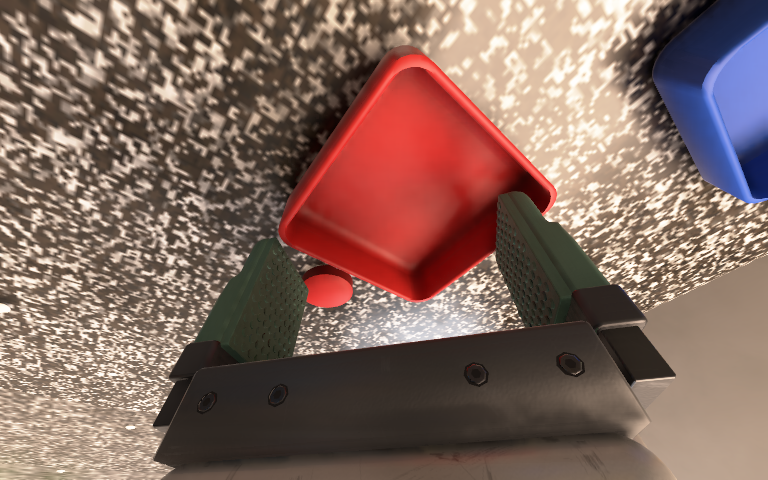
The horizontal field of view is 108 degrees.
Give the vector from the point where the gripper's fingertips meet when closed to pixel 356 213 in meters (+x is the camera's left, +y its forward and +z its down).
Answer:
(0.017, 0.013, -0.018)

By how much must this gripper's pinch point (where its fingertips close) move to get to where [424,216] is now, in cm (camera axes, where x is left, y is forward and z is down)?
(-1.8, 1.7, -1.6)

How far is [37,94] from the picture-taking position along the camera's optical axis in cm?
10.3

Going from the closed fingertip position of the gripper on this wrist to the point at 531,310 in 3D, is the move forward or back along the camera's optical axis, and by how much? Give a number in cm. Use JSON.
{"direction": "back", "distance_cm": 3.6}

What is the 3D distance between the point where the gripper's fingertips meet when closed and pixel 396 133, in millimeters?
50

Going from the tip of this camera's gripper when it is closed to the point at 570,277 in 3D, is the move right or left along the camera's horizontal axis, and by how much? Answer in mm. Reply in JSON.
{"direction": "right", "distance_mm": 47}

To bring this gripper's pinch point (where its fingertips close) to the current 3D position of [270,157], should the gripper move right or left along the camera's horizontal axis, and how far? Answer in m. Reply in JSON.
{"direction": "left", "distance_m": 0.053}

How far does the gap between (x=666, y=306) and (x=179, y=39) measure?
6.104 ft

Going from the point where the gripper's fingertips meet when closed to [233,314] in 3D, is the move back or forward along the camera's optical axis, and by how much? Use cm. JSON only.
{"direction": "back", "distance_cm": 3.6}

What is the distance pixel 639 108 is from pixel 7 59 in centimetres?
24.0

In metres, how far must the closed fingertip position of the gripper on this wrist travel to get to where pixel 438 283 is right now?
0.041

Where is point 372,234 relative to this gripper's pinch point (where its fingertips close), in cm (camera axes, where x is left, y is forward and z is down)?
(0.9, 2.3, -0.7)

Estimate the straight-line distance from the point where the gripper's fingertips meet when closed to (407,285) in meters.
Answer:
0.040

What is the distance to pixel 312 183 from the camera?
0.106m

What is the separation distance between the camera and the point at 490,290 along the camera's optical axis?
0.654 feet

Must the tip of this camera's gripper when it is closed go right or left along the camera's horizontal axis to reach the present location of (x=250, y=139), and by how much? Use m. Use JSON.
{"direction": "left", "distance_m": 0.059}

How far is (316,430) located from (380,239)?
4.26 inches

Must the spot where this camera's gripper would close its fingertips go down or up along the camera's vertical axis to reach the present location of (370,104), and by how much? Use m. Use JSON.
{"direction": "up", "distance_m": 0.047}

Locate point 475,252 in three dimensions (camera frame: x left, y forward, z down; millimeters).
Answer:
(-46, 144, 6)

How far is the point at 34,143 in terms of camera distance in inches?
4.49
